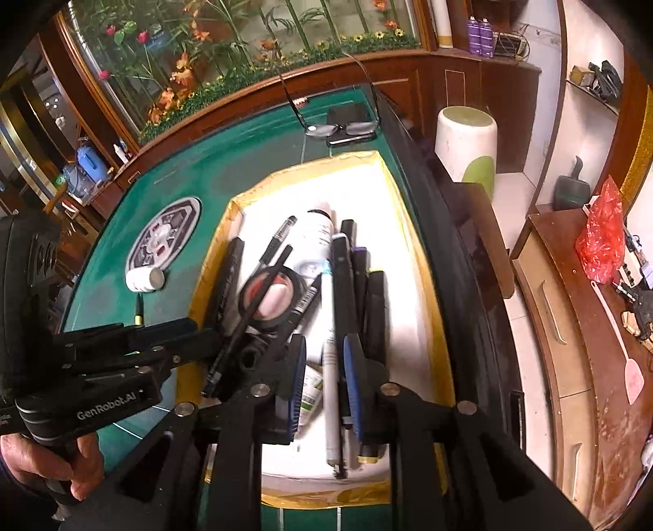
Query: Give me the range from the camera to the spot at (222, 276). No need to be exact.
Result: 24 cm
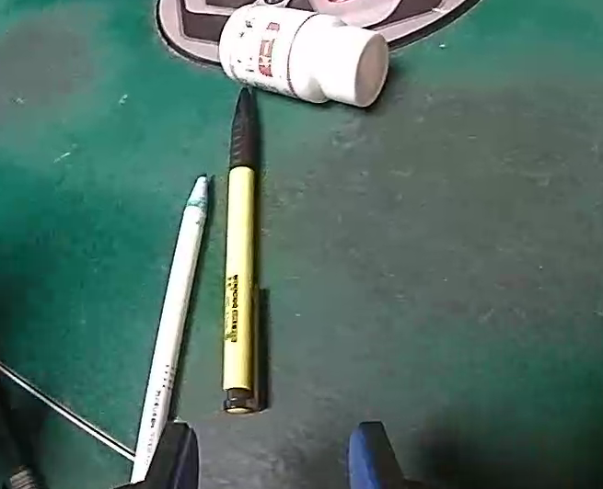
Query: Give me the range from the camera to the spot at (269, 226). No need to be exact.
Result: 21 cm
